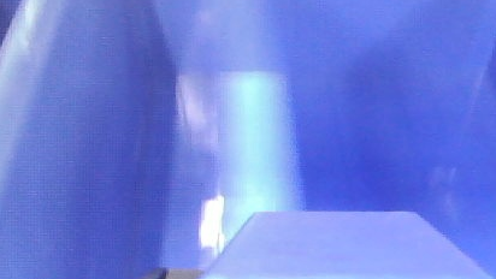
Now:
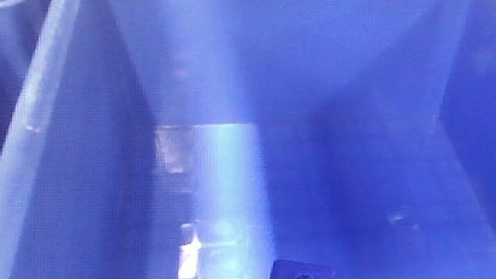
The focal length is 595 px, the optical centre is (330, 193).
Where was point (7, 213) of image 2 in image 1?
out of view
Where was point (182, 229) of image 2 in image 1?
[204, 182]
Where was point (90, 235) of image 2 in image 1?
[101, 179]
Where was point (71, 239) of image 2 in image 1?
[77, 181]
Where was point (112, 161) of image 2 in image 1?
[129, 104]
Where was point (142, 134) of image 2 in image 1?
[163, 81]
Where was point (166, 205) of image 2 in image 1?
[187, 156]
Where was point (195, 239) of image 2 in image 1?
[218, 194]
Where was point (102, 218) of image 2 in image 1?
[116, 164]
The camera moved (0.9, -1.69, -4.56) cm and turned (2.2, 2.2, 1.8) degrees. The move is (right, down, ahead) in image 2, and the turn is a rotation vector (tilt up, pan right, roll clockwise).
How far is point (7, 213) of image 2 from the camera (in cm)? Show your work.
In image 1: out of view, so can't triangulate
Estimated depth ≈ 26.9 cm
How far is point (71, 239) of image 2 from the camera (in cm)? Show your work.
In image 1: (77, 181)
Lens distortion: small
Corrected for the turn = (77, 181) rotated by (-2.2, -2.2, -1.8) degrees = (50, 212)
Disparity in y = 212 - 239 = -27 px
Pixels from centre = 212 - 193 = 19 px
Depth = (focal length * move down - pixels from centre * move ahead) / disparity = (595 * (-1.69) - 19 * (-4.56)) / (-27) = (-1005.55 - (-86.64)) / (-27) = -918.91 / (-27) = 34.0 cm
